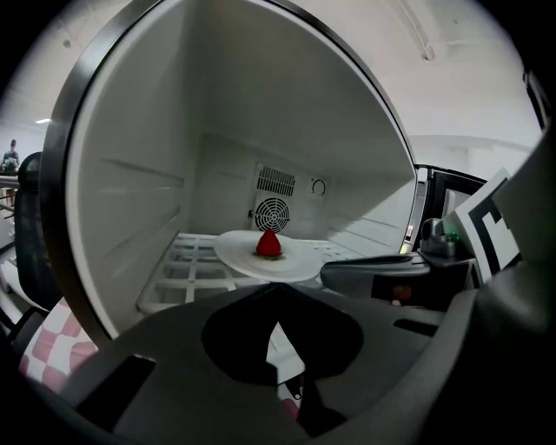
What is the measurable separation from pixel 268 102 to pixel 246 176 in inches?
5.63

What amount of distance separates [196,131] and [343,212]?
0.34 metres

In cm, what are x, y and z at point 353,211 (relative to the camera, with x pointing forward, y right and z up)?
(29.1, 18.3, 2.3)

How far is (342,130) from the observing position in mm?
130

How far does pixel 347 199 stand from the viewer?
305mm

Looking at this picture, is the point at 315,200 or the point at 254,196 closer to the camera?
the point at 254,196

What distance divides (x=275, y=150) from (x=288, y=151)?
0.03 meters

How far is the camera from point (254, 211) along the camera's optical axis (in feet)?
0.83

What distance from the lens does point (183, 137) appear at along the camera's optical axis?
11.3 centimetres

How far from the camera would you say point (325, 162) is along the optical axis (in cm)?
23.7

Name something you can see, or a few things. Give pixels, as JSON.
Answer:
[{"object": "white plate", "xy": [296, 261]}, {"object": "wire shelf", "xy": [186, 274]}]

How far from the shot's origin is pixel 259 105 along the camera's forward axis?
0.11 meters

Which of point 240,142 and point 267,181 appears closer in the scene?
point 240,142

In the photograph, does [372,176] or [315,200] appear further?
[315,200]

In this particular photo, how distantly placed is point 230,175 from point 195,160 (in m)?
0.07

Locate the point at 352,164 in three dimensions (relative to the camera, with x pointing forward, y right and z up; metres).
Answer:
(0.215, 0.140, 0.106)

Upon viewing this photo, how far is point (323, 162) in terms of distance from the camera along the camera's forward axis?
0.24 metres

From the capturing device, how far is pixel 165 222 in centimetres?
11.7
